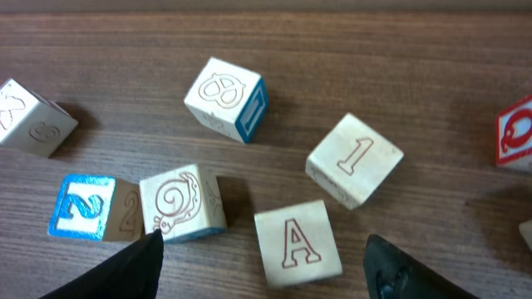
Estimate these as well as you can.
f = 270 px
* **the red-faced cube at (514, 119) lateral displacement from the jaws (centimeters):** right: 12.2
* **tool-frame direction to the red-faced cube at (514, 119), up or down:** up
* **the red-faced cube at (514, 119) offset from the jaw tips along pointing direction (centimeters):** 5.3
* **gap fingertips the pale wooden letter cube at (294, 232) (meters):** 0.021
